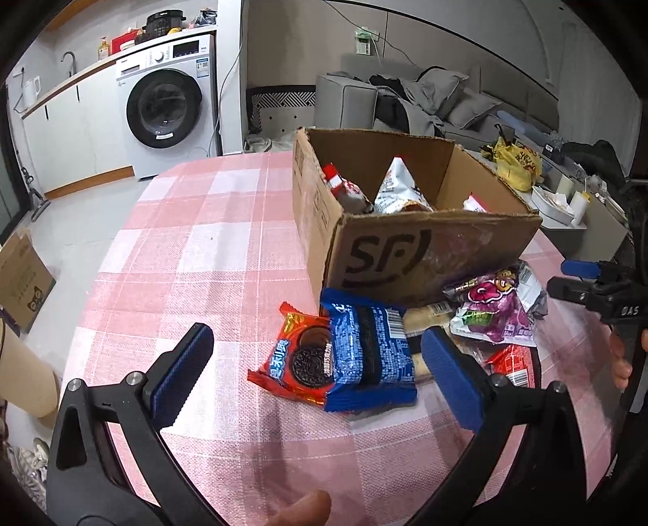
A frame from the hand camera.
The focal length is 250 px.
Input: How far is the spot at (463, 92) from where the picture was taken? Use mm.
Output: It's about 1686 millimeters away.
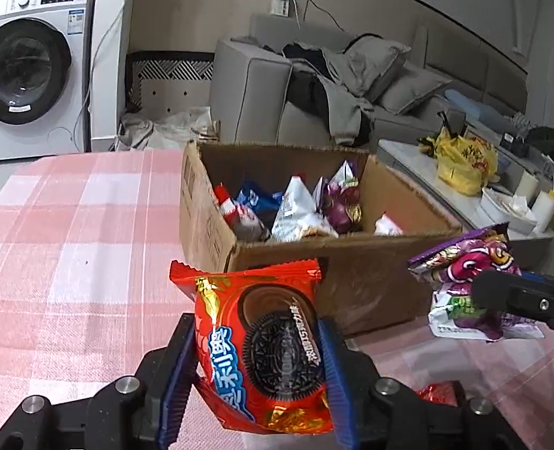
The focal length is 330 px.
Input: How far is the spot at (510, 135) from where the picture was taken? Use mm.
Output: It's about 1532 millimeters away.
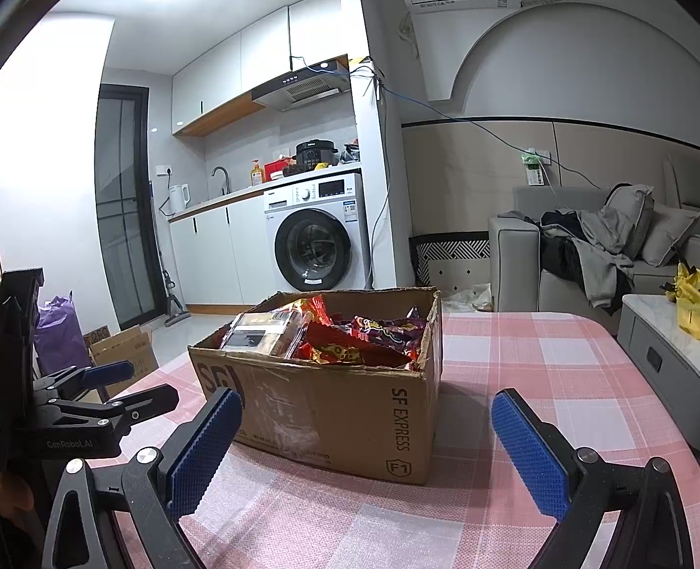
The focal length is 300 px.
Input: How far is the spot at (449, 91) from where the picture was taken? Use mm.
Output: It's about 2151 millimeters away.
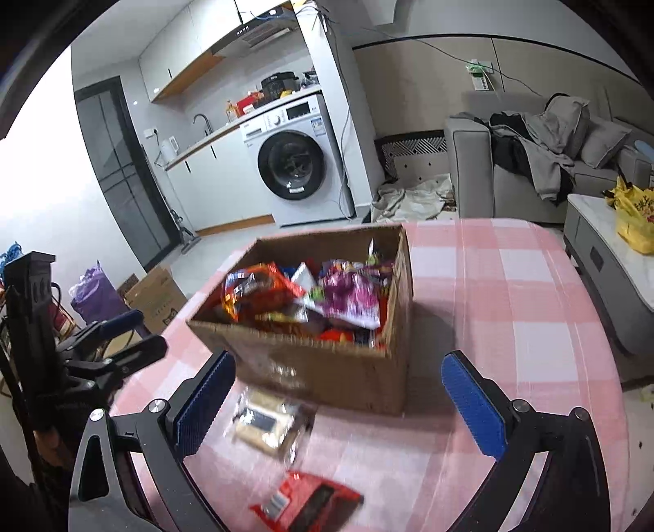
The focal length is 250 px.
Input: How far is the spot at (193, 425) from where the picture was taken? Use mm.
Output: It's about 65 millimeters away.
